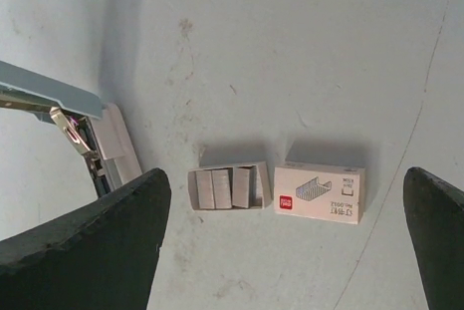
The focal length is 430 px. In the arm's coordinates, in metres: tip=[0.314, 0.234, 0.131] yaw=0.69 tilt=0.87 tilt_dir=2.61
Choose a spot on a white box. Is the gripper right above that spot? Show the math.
White box: at (320, 192)
Where the gripper would land: (363, 137)
Gap right in the picture: about -0.023 m
Gap up in the picture: about -0.032 m
Picture right, in the arm's axes = (cos(yaw), sin(yaw)) = (cos(0.69), sin(0.69)) = (0.771, 0.637)
Picture up, in the arm's axes = (-sin(yaw), cos(yaw)) = (-0.637, 0.771)
Move = gap right * picture right + gap up * picture up = -0.023 * (0.771, 0.637) + (-0.032) * (-0.637, 0.771) = (0.003, -0.039) m
Goal = tip + move = (0.314, 0.234) + (0.003, -0.039) = (0.317, 0.195) m
Distance to move = sqrt(0.003^2 + (-0.039)^2) = 0.039 m
Lined up (within 0.02 m)? 0.039 >= 0.02, so no
